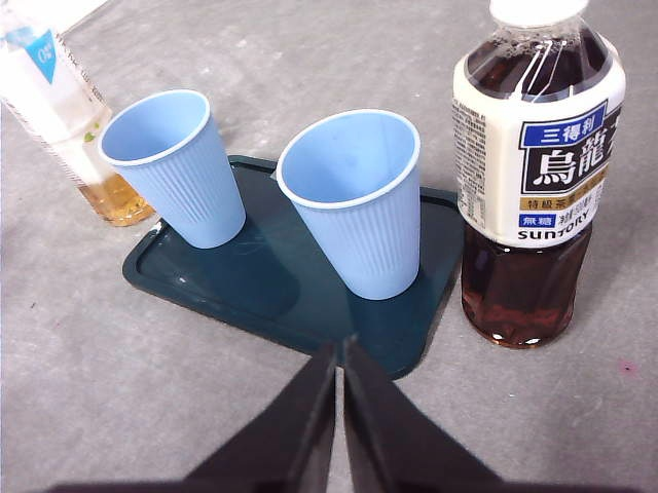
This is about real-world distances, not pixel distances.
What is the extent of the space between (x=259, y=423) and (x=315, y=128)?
231 millimetres

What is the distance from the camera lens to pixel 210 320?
0.34 meters

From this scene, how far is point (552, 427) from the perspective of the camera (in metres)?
0.25

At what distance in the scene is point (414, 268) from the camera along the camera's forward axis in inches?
12.20

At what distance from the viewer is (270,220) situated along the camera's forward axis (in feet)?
1.29

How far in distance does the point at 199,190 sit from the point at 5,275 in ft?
0.78

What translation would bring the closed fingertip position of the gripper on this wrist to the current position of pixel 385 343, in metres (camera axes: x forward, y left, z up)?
(0.173, -0.029, -0.034)

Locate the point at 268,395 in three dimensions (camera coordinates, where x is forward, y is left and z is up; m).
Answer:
(0.296, 0.044, -0.097)

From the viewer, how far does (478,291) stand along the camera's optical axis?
259 mm

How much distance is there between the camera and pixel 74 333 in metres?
0.37

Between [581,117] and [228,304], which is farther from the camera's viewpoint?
[228,304]

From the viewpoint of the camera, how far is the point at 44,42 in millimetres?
327

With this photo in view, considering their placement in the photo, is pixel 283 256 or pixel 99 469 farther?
pixel 283 256

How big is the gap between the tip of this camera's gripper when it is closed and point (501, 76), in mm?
113

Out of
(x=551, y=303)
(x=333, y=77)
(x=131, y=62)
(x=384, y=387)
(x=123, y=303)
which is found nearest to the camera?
(x=384, y=387)

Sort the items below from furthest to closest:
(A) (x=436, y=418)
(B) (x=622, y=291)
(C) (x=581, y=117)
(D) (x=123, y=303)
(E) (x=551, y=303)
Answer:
(D) (x=123, y=303), (B) (x=622, y=291), (A) (x=436, y=418), (E) (x=551, y=303), (C) (x=581, y=117)

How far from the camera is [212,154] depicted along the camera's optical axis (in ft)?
1.09

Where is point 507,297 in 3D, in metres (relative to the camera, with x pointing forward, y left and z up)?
(0.244, -0.089, -0.028)

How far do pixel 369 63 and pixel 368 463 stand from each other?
49.8 centimetres

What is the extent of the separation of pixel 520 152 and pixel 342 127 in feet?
0.47

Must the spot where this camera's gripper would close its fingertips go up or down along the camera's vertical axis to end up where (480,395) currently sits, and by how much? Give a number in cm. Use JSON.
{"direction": "down", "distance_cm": 5.7}

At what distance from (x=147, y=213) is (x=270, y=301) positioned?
0.583 ft

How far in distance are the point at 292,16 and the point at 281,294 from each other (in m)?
0.46

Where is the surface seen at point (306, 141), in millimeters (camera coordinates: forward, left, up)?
(287, 19, 64)

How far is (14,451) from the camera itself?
31.2 cm

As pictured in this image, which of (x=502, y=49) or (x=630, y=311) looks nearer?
(x=502, y=49)

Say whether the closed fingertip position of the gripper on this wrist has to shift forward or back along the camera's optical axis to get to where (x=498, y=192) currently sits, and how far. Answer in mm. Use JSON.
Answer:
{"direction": "forward", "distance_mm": 66}
